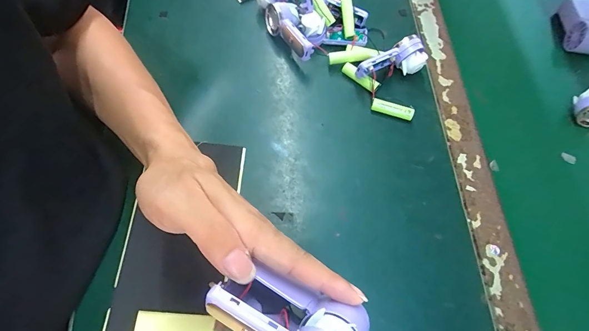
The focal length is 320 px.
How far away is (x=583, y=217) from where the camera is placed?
0.41 meters

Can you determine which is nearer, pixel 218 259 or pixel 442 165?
pixel 218 259

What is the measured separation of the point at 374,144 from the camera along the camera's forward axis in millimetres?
381

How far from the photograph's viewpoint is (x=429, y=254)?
13.07 inches

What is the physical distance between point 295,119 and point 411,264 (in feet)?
0.68

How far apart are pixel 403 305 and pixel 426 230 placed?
8.2cm

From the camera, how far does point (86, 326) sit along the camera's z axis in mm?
294

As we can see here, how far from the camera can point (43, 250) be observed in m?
0.27

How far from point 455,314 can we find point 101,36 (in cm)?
43.9

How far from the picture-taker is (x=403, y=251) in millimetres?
328

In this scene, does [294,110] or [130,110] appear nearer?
[130,110]

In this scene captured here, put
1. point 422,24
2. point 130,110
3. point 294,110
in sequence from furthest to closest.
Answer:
point 422,24 > point 294,110 > point 130,110

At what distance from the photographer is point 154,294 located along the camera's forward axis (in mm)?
300

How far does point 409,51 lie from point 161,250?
0.36 meters

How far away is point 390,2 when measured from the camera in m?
0.49

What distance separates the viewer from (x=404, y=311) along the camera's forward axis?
0.31 metres

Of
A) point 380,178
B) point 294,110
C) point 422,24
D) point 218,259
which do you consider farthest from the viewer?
point 422,24

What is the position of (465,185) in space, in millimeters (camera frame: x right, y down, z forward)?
(194, 22, 363)

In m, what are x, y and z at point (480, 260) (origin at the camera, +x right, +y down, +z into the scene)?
(0.193, 0.099, 0.331)

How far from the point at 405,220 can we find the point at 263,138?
7.23 inches

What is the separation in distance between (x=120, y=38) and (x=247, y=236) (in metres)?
0.28

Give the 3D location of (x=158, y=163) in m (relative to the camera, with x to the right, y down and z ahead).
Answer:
(-0.098, -0.002, 0.231)

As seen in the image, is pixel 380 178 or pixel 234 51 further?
pixel 234 51
